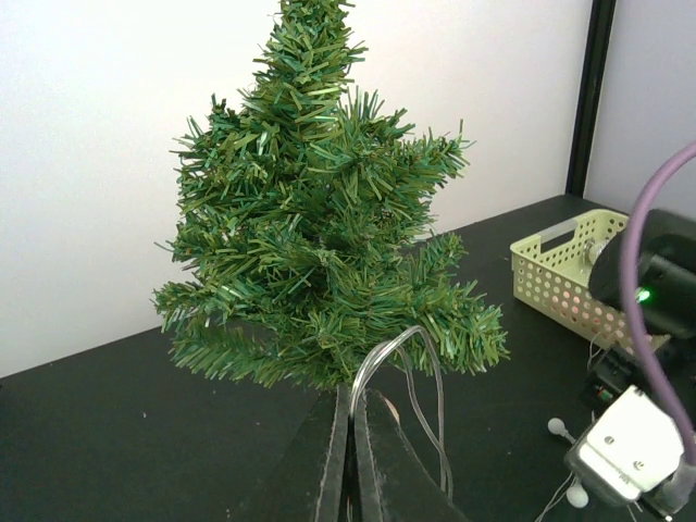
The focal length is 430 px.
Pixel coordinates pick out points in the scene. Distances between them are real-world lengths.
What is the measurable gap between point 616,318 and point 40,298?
77.5cm

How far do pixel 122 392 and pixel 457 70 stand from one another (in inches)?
28.80

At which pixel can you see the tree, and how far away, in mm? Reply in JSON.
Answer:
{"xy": [317, 219], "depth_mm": 284}

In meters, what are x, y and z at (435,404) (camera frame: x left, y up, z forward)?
(-0.098, -0.161, 0.488)

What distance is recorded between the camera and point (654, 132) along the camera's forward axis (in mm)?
802

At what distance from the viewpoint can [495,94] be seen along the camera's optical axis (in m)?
0.799

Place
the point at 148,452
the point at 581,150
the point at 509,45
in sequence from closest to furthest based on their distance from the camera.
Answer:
the point at 148,452 < the point at 509,45 < the point at 581,150

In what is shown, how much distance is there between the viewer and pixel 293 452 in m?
0.064

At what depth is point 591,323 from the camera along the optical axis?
52.7 centimetres

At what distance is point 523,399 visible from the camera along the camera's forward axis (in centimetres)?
47.8

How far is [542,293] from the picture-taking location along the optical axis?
582 millimetres

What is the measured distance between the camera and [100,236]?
619 mm

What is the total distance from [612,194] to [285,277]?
2.950 ft

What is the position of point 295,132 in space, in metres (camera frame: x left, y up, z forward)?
(0.033, 0.079, 0.256)

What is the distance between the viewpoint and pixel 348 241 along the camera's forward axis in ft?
0.778

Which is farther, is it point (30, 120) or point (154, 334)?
point (154, 334)

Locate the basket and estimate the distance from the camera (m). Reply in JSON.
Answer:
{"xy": [560, 276], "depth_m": 0.541}

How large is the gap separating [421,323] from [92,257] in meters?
0.551
